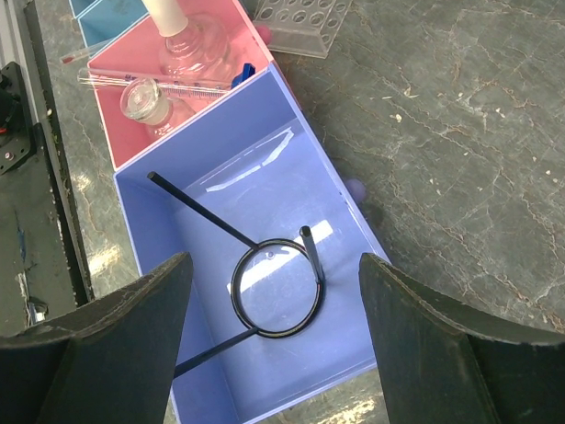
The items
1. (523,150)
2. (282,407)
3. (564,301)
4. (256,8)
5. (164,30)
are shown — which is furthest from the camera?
(256,8)

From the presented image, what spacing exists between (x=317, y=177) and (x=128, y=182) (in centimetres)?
16.8

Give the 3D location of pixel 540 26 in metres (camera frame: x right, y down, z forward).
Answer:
(0.206, -0.148, 0.287)

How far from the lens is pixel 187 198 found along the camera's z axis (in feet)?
0.79

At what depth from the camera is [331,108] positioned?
0.34 m

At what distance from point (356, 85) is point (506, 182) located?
0.15m

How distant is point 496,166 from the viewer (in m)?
0.27

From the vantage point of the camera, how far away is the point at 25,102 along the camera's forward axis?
517 mm

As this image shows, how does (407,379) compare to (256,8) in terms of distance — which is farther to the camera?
(256,8)

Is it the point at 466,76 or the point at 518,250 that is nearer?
the point at 518,250

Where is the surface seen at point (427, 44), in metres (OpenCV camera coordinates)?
(0.129, -0.148, 0.319)

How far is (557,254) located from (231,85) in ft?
0.93

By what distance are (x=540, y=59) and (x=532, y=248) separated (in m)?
0.15

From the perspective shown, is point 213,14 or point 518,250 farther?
point 213,14

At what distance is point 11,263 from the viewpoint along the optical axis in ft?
1.42

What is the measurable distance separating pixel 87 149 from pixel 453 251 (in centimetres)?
42.7

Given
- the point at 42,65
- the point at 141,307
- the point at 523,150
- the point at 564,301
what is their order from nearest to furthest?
the point at 141,307
the point at 564,301
the point at 523,150
the point at 42,65

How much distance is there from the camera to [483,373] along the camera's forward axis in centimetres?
6.2

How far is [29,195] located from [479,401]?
21.23 inches

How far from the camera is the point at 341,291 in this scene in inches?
11.06

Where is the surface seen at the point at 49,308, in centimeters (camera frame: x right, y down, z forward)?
(-25.9, 10.7, 39.1)

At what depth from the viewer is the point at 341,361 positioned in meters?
0.27

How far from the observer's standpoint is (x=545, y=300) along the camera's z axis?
23.5 cm
